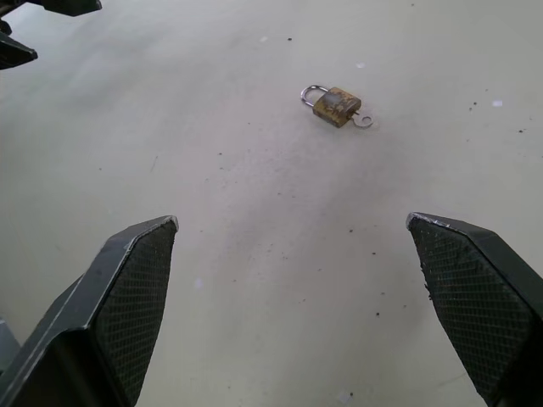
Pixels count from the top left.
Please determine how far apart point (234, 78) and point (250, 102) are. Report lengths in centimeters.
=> Best guess: 3.5 cm.
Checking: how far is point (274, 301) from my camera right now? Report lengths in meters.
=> Close to 0.162 m.
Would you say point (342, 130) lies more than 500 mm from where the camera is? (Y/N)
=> N.
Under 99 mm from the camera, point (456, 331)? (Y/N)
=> Y.
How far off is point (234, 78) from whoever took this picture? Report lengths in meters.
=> Approximately 0.270 m.
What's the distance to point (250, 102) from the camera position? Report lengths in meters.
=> 0.251 m, roughly.
